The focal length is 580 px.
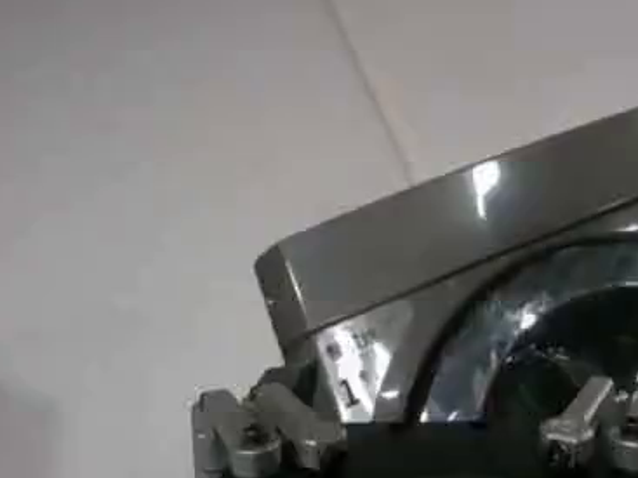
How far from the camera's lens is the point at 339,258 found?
737 millimetres

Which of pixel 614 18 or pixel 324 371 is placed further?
pixel 614 18

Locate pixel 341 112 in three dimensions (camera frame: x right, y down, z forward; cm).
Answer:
(7.5, -39.1, 177.9)

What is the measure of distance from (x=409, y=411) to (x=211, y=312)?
96.6 cm

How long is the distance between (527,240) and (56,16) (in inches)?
78.83

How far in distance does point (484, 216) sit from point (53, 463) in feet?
3.940

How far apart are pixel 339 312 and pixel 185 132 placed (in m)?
1.259

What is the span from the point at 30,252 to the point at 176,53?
0.781 meters

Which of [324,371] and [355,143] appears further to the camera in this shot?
[355,143]

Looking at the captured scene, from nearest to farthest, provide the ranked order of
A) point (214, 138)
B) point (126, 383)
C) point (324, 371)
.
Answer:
point (324, 371) < point (126, 383) < point (214, 138)

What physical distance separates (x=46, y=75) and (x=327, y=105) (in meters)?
0.938

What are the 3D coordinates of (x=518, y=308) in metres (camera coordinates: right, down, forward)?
(0.239, 0.083, 0.659)

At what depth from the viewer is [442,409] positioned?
2.093ft

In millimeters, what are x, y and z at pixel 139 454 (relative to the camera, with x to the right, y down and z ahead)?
(-405, 498, 1395)

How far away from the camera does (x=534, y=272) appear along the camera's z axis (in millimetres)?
672

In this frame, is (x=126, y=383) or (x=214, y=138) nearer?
(x=126, y=383)

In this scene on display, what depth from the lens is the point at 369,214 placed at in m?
0.754

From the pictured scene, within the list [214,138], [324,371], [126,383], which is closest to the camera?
[324,371]

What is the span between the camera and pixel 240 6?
2050 millimetres

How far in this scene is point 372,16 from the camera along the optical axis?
195.0 centimetres

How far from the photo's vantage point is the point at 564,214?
2.339 ft

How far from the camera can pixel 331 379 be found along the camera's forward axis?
673mm

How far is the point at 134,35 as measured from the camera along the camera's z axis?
6.715ft
